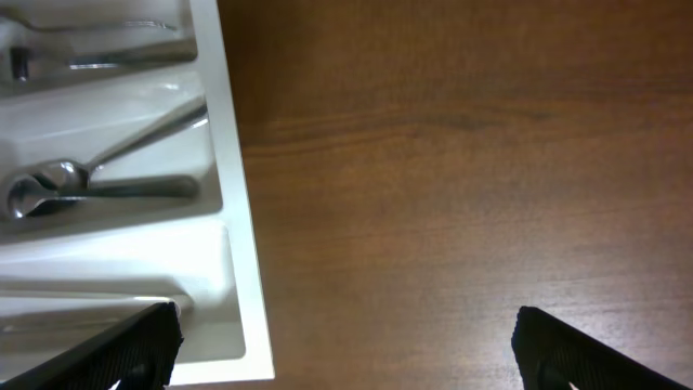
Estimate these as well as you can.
- L/R of the spoon near x=27, y=195 w.r.t. gripper: Left
- fingertip plane to the spoon near x=27, y=195: 19.9 centimetres
